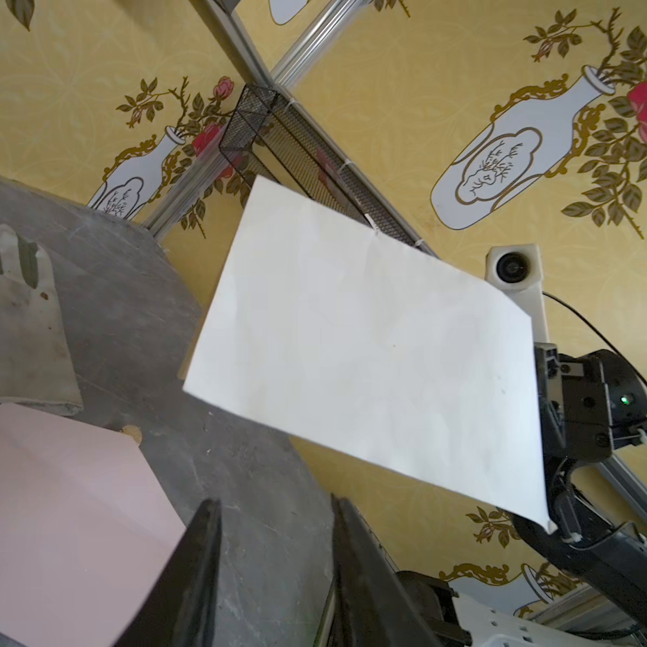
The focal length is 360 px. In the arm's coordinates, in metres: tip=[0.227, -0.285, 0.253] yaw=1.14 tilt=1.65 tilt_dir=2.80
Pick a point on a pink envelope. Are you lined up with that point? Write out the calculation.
Pink envelope: at (35, 531)
Going straight down, the gripper lands: below the picture
Error right in the picture ≈ -0.008 m
Error up in the picture ≈ 0.134 m
Picture right, in the arm's axes = (cos(yaw), sin(yaw)) = (cos(1.14), sin(1.14)) = (0.418, 0.909)
Picture up, in the arm's axes = (-sin(yaw), cos(yaw)) = (-0.909, 0.418)
Move = error right · picture right + error up · picture up = -0.008 · (0.418, 0.909) + 0.134 · (-0.909, 0.418) = (-0.125, 0.049) m
Goal = tip + move = (0.227, -0.285) + (-0.125, 0.049) = (0.102, -0.236) m
Length of the move = √((-0.125)² + 0.049²) = 0.134 m
Lined up (within 0.02 m)? 0.134 ≥ 0.02, so no
